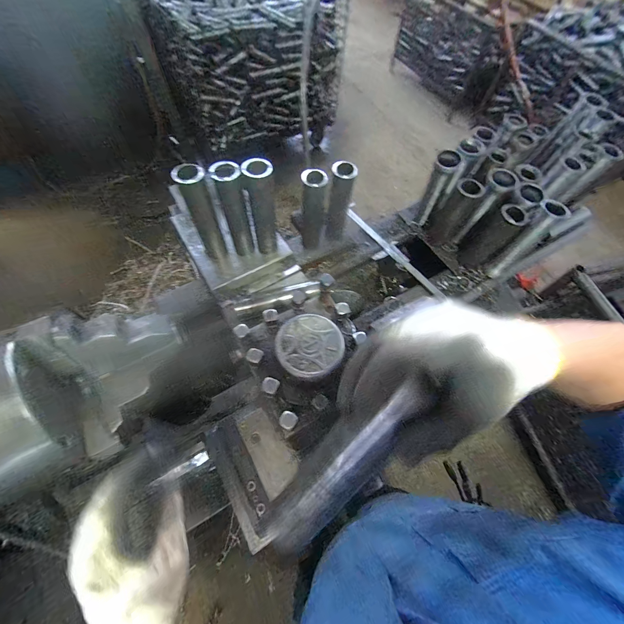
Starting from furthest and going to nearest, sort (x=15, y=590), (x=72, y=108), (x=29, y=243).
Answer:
(x=29, y=243)
(x=72, y=108)
(x=15, y=590)

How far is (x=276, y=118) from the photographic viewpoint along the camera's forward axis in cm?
183.8

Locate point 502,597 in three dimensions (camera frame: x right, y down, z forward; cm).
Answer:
(12.8, 19.2, 19.0)

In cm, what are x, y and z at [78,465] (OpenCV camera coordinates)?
(-28.3, 18.7, 34.4)

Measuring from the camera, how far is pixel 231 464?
47.6 centimetres

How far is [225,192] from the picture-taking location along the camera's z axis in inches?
18.55

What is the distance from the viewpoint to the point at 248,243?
1.912ft

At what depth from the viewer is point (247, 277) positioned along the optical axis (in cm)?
57.4

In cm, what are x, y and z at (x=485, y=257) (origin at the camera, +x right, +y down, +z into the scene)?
(40.8, -12.7, 66.5)

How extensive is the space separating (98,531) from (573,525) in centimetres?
37.1

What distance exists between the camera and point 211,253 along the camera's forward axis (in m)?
0.579

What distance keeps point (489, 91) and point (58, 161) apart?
291.3 centimetres

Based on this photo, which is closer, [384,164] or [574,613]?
[574,613]

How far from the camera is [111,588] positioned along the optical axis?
21.2 centimetres

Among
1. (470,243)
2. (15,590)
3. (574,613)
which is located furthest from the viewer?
(470,243)

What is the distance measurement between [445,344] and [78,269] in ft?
7.926

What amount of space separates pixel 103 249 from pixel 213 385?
1.862m

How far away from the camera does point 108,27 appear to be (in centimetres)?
144.6

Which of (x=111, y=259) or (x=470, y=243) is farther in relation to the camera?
(x=111, y=259)

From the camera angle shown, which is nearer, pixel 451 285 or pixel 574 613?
pixel 574 613

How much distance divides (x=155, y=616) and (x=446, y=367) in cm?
29.8

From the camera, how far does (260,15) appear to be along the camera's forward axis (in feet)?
4.498

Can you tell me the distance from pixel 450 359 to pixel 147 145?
2.269 metres
